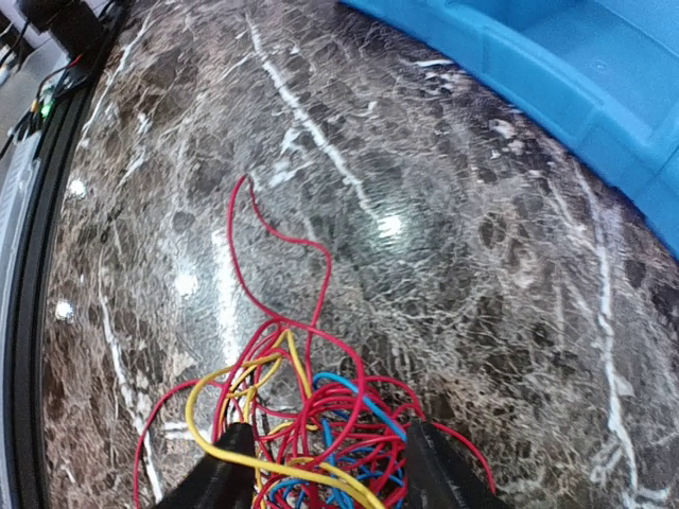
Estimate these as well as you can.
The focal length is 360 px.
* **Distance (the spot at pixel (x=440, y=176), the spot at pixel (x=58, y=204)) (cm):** 29
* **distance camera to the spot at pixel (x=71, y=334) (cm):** 19
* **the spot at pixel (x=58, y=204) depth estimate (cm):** 25
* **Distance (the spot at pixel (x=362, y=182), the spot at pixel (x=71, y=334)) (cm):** 21
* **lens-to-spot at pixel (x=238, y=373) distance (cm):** 16
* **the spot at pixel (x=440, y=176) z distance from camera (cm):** 19
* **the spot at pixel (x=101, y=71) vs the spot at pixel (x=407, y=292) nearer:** spot at pixel (x=407, y=292)
